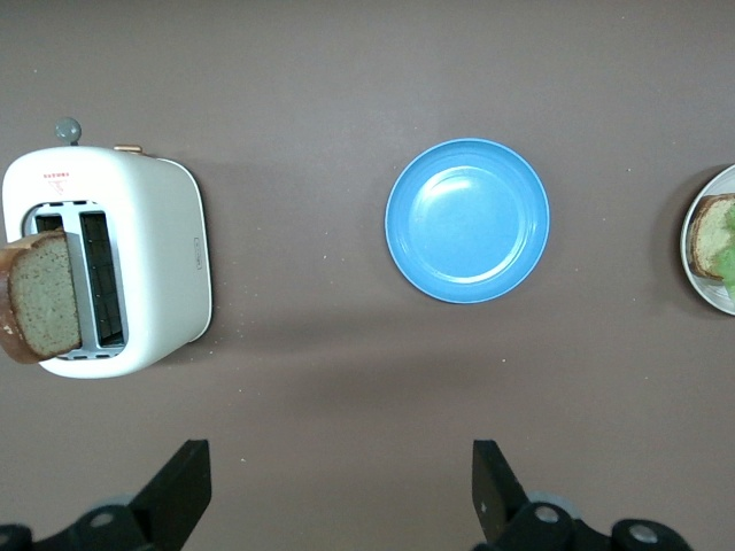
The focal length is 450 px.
Operator: What's the left-right separation from the fingertips to the bread slice at pixel (39, 318), in millimetres?
Robot: 272 millimetres to the left.
Operator: What's the left-right separation from the fingertips to the blue plate at pixel (467, 206), in millimetres?
Robot: 129 millimetres to the right.
Operator: What's the left-right separation from the fingertips to the toaster at pixel (126, 206), in millimetres?
Robot: 216 millimetres to the left.
